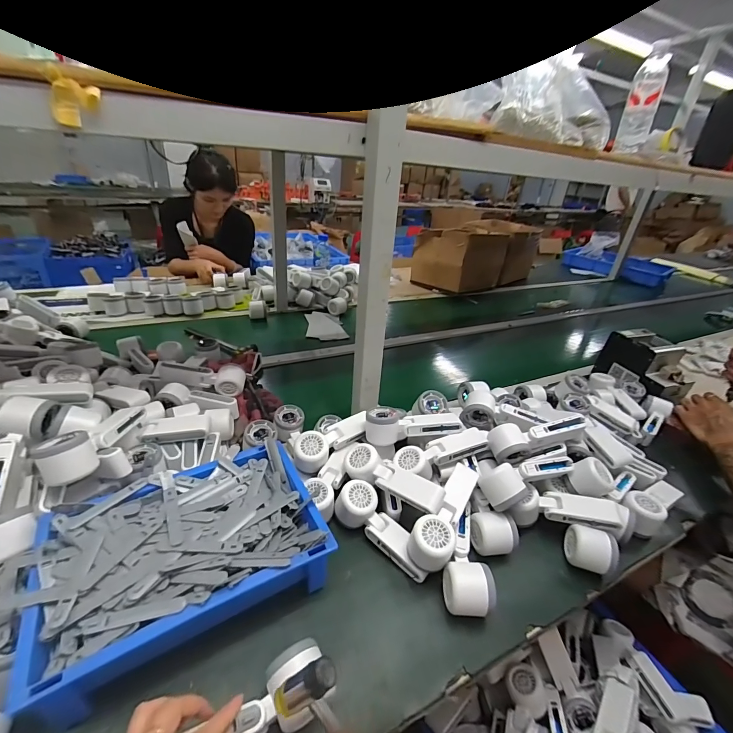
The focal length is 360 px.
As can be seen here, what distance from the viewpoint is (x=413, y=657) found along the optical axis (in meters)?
0.414

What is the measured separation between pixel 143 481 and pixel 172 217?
1.362 metres

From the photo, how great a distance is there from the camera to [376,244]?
21.02 inches

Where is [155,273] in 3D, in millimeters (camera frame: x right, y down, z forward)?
(-1411, -622, 2394)

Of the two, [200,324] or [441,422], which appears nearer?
[441,422]

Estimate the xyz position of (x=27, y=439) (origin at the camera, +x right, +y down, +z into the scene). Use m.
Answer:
(-0.488, 0.105, 0.517)

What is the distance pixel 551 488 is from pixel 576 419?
126 mm

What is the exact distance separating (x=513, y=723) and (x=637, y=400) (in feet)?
2.395

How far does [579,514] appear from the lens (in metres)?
0.541

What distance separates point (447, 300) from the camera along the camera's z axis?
1568 mm

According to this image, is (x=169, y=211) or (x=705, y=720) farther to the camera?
(x=169, y=211)

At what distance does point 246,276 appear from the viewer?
1500 mm

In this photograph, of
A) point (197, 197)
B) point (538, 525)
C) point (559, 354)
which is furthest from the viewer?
point (559, 354)

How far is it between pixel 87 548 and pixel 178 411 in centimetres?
26.8

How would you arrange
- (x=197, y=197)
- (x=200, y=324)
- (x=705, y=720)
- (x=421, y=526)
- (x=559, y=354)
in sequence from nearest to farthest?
1. (x=421, y=526)
2. (x=705, y=720)
3. (x=200, y=324)
4. (x=197, y=197)
5. (x=559, y=354)

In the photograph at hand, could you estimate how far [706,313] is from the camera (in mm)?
1709

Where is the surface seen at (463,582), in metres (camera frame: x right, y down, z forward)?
(0.121, 0.270, 0.448)

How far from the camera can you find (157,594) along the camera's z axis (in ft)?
1.268

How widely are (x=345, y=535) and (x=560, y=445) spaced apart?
0.392 meters

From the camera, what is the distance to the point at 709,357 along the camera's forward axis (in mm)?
1249

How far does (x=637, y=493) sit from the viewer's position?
611mm

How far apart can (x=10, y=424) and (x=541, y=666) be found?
0.937m

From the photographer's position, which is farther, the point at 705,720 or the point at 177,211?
the point at 177,211
